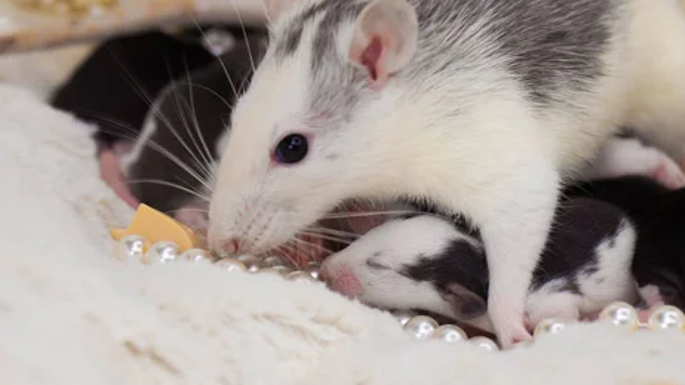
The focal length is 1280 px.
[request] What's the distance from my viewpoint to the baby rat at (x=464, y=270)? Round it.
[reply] 27 cm.
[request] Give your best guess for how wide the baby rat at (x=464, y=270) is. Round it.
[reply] 2 cm.
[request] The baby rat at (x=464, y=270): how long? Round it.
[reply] 7 cm.
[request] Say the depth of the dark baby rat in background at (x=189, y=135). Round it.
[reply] 31 cm.
